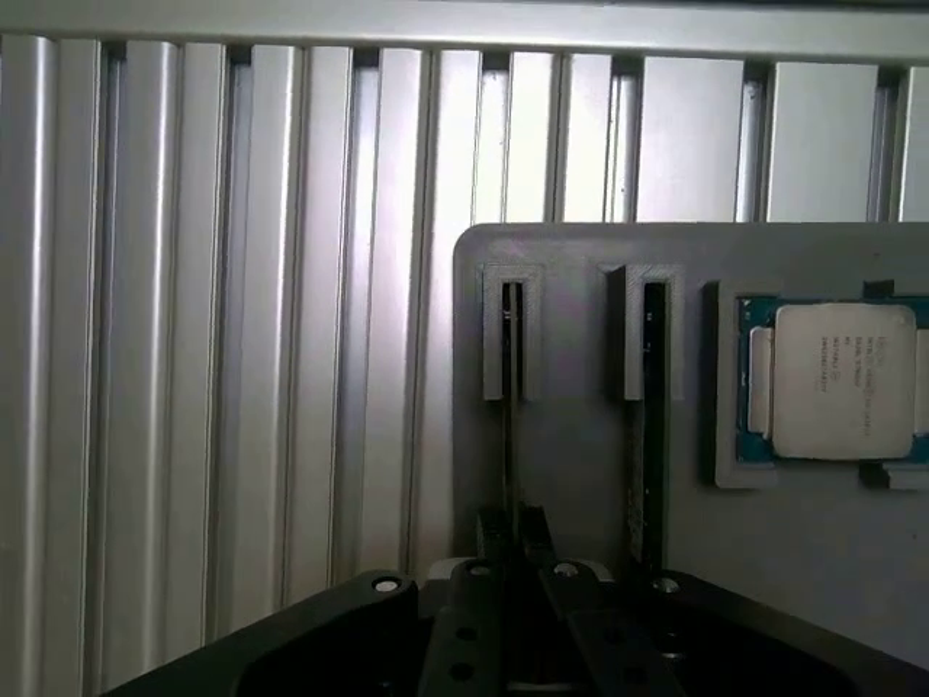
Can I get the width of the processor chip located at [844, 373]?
I'd put it at 3.8 centimetres.

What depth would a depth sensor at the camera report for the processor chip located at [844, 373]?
The processor chip located at [844, 373] sits about 15.1 centimetres away.

